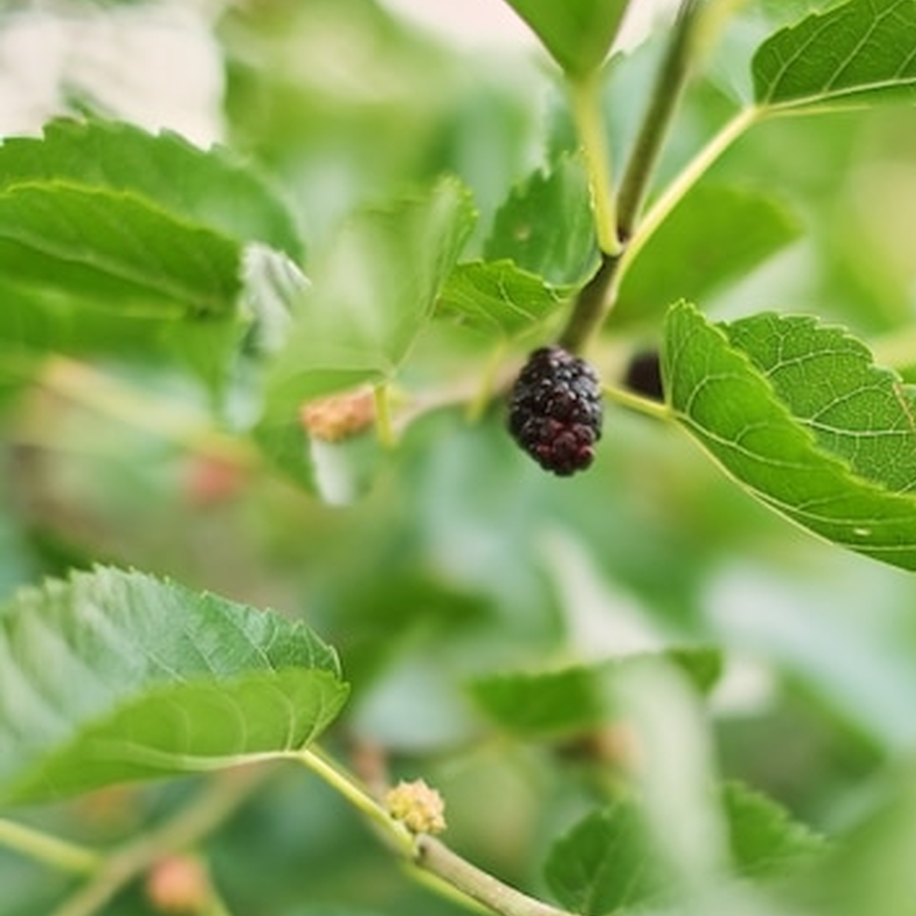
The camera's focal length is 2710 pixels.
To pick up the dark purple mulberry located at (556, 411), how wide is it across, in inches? about 0.6 inches
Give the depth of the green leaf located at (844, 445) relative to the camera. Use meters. about 0.397 meters
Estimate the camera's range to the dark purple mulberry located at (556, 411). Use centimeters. about 41.3 centimeters
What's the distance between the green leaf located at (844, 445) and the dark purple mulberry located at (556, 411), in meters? about 0.045 meters
